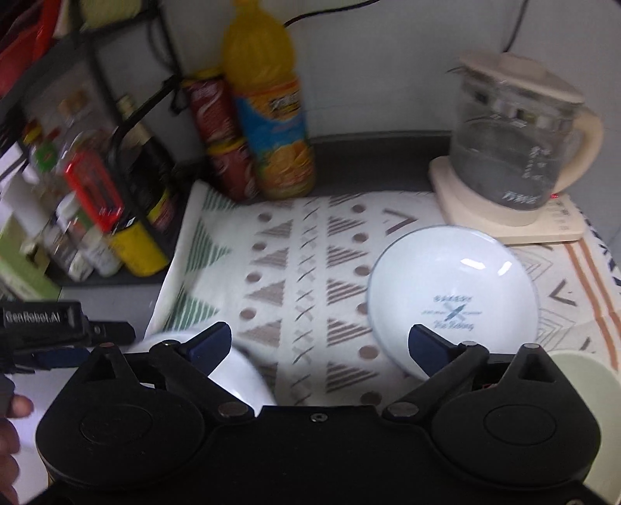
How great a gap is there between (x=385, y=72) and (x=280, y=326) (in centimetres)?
34.9

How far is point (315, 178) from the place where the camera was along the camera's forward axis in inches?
15.81

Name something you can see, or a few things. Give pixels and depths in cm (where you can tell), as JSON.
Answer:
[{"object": "smaller white plate", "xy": [454, 299], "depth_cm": 26.7}, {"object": "orange juice bottle", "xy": [272, 104], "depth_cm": 28.0}, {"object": "red can", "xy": [221, 135], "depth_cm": 33.6}, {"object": "glass kettle", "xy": [512, 135]}, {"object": "pale bowl", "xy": [582, 373]}]

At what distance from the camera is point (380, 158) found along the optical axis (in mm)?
408

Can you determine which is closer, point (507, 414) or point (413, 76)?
point (507, 414)

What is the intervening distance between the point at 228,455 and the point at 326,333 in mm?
232

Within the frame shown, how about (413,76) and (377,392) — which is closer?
(377,392)

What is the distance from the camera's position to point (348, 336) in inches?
10.43

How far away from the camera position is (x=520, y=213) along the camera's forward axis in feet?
0.875

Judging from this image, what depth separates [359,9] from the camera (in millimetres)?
258

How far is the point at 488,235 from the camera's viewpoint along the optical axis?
274 millimetres

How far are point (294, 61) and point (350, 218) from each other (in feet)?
0.665

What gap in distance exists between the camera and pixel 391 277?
0.274 metres

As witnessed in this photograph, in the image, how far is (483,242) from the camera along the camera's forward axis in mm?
274

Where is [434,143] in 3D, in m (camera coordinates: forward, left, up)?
(0.394, -0.178, 0.173)

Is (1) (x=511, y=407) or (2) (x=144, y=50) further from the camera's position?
(2) (x=144, y=50)

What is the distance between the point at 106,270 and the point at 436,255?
43.4cm

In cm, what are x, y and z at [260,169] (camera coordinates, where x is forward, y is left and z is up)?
(35.8, 7.5, 11.3)
